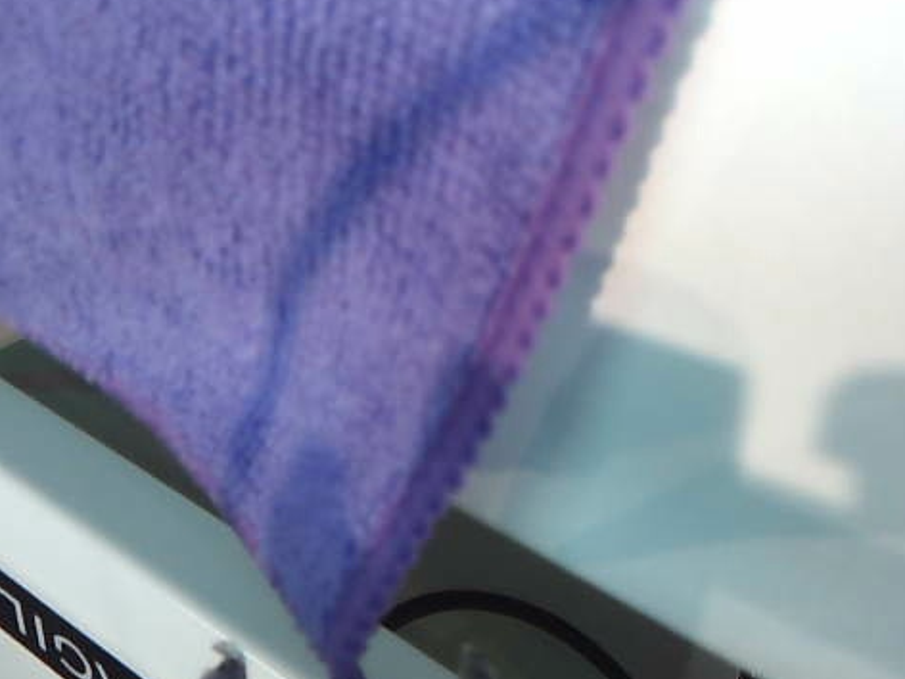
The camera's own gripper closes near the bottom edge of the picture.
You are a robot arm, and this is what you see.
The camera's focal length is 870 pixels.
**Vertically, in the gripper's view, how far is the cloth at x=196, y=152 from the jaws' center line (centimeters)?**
up: 4.8 cm

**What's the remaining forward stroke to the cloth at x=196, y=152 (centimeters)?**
about 2.8 cm

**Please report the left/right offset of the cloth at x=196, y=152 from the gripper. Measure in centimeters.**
left: 1.8 cm

